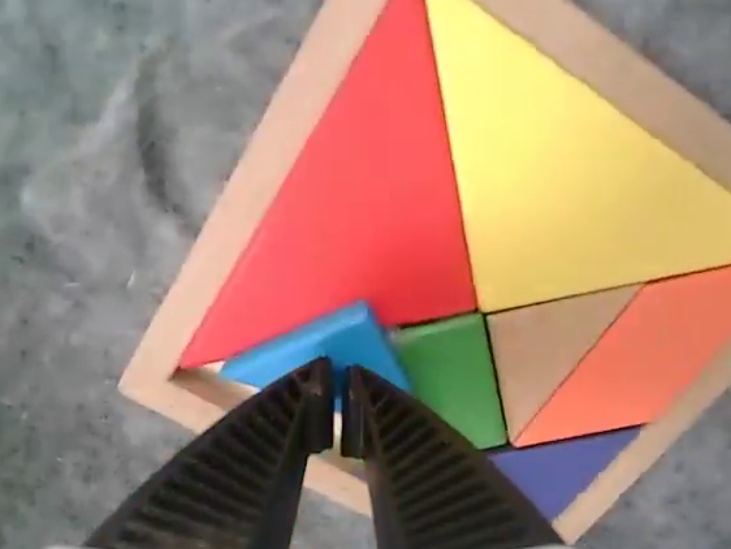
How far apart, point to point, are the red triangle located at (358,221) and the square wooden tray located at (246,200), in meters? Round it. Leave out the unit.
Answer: 0.02
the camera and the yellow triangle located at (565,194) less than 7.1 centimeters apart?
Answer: No
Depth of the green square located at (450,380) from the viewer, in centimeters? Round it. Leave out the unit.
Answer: 13
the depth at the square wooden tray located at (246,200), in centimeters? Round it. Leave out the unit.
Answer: 12
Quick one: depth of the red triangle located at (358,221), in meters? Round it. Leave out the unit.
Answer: 0.12
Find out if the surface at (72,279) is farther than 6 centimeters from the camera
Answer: Yes
